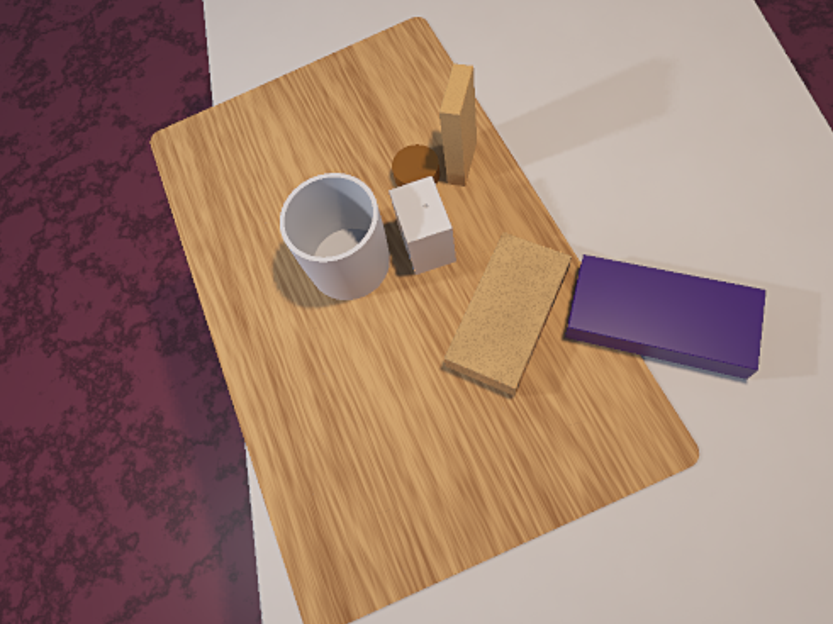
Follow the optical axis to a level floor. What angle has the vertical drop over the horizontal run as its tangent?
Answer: ~69 degrees
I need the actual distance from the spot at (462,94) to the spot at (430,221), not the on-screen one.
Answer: ~12.0 cm
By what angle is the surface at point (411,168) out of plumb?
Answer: ~90 degrees
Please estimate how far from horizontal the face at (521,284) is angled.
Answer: ~0 degrees
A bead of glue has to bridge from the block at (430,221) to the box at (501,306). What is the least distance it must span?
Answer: ~3.5 cm
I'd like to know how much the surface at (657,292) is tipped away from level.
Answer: ~0 degrees
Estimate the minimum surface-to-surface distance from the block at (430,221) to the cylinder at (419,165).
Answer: ~2.8 cm
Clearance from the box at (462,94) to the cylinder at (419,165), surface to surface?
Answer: ~1.1 cm
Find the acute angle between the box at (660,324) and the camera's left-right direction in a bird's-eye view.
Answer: ~16 degrees
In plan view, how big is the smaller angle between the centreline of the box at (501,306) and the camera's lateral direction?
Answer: ~65 degrees
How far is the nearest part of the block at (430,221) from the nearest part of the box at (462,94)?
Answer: ~3.6 cm
